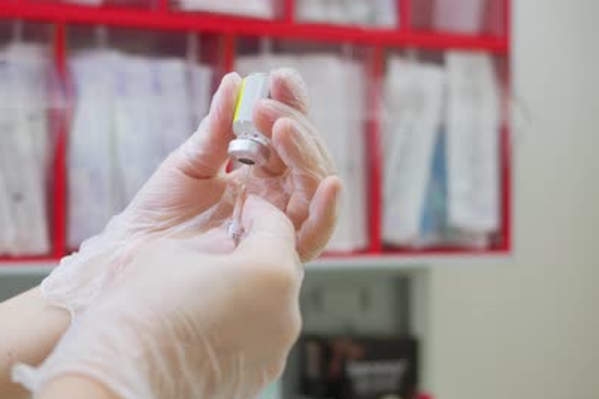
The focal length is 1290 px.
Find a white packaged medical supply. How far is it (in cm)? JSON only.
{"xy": [472, 142], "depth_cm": 110.1}
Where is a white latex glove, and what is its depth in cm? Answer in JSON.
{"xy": [212, 189], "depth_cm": 77.4}
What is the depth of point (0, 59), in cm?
98.4
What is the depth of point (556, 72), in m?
1.300
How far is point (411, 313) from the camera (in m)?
1.229
